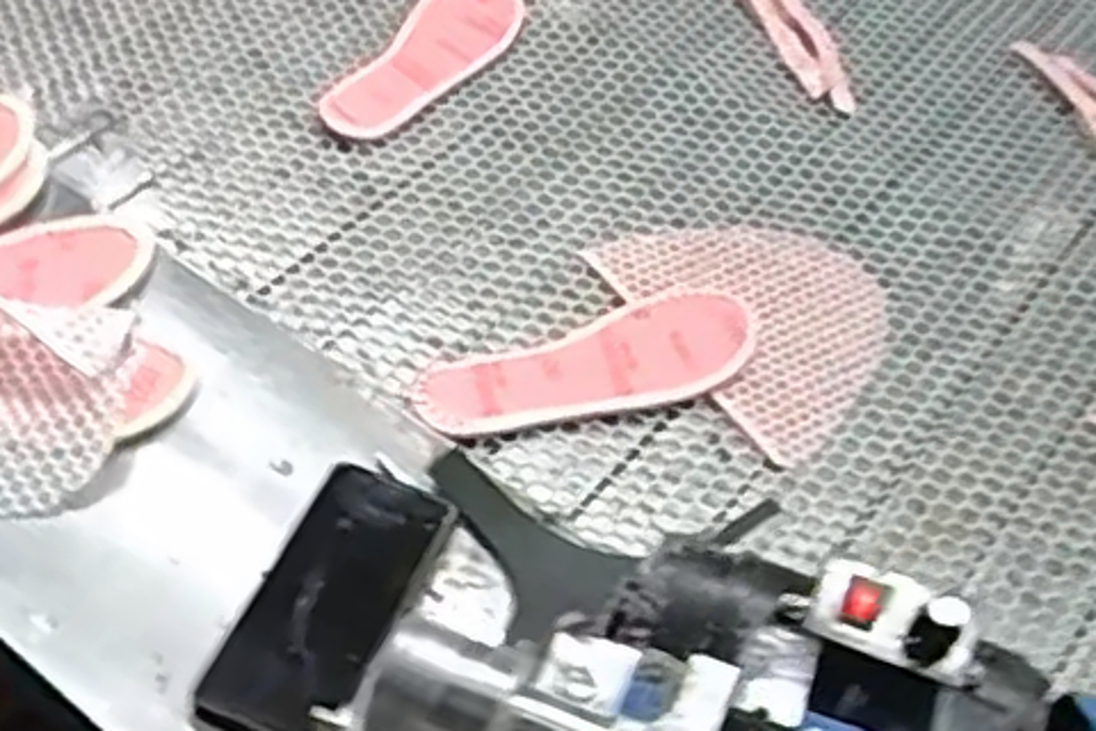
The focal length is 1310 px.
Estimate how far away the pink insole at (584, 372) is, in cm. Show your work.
Opposite edges: (425, 424), (755, 318)
Physical size ~ 22.0 cm
Size in pixels = sqrt((755 - 425)**2 + (424 - 318)**2) = 347 px
Distance from the camera = focal length * physical size / size in pixels = 1310 * 22.0 / 347 = 83.1 cm
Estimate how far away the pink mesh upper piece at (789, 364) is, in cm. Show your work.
Opposite edges: (607, 242), (808, 460)
Physical size ~ 20.0 cm
Size in pixels = sqrt((808 - 607)**2 + (460 - 242)**2) = 297 px
Distance from the camera = focal length * physical size / size in pixels = 1310 * 20.0 / 297 = 88.2 cm
